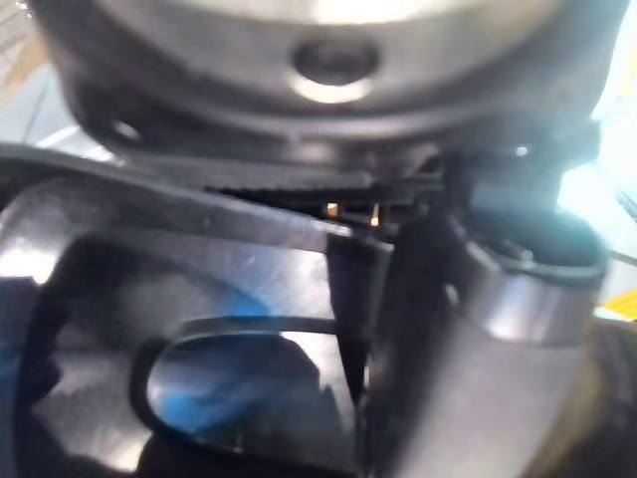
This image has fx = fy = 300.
distance from camera to the point at (336, 62)?
A) 462 millimetres
B) 214 millimetres
C) 99 millimetres
D) 46 millimetres
Answer:
D
Would the point at (35, 273) be more than 160 millimetres from the camera in this shot?
A) No
B) Yes
Answer:
A
From the camera's point of view, is the point at (149, 302) more than 40 millimetres away?
A) No
B) Yes
Answer:
B
Guess how far the point at (38, 149) is from the lens.
A) 54 millimetres
B) 30 millimetres
C) 96 millimetres
Answer:
A
